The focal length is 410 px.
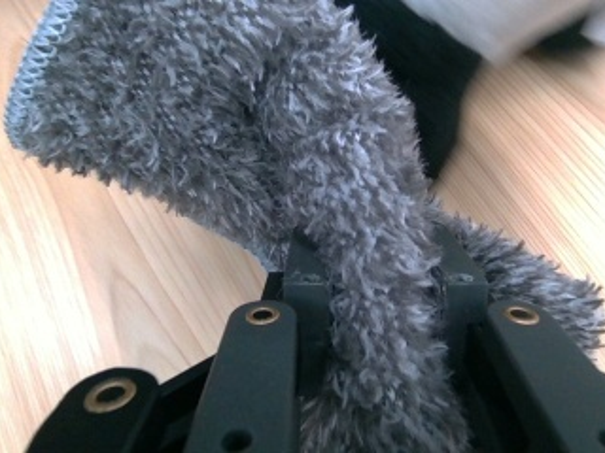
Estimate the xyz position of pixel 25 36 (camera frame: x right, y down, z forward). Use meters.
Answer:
(-0.132, -0.091, 0.206)

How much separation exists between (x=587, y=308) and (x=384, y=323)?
0.047 metres

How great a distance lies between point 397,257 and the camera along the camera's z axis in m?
0.075

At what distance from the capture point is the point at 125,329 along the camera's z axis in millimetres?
155

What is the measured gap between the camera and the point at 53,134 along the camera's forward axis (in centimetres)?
9.4

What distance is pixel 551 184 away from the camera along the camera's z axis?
0.162m

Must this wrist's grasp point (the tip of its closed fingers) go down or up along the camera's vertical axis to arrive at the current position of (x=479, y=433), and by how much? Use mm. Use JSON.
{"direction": "down", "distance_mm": 29}

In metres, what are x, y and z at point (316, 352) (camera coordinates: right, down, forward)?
(0.003, 0.023, 0.076)

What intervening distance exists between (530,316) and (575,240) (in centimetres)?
11.0

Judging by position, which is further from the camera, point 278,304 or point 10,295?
point 10,295

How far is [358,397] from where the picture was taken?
0.071 metres

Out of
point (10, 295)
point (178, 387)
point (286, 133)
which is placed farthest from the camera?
point (10, 295)

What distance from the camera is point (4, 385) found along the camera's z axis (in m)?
0.151

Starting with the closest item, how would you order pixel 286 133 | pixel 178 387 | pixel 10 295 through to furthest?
pixel 178 387
pixel 286 133
pixel 10 295

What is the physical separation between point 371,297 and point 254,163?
0.043 metres

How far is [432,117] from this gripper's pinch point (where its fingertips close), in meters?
0.084

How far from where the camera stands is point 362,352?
0.237ft

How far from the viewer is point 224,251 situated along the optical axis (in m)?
0.162

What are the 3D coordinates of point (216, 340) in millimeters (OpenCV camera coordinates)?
(-31, 41, 151)

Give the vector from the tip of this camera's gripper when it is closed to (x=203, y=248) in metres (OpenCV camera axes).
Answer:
(-0.056, 0.002, 0.052)

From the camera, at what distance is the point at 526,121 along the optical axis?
6.80 inches

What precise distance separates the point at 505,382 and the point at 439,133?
5.13 inches

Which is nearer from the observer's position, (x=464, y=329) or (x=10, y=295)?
(x=464, y=329)

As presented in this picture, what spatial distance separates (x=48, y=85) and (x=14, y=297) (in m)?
0.105

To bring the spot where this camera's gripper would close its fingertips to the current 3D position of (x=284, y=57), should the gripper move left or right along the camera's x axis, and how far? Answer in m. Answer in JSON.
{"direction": "left", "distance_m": 0.021}

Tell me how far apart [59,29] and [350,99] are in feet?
0.209

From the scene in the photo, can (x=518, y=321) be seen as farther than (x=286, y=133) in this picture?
No
